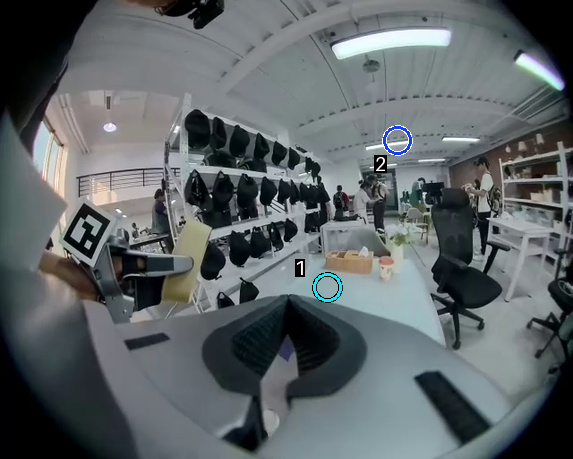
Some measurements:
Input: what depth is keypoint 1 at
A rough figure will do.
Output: roughly 715 mm
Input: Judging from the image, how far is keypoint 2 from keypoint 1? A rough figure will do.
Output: roughly 5074 mm
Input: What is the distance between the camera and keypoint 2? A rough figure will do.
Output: roughly 3134 mm
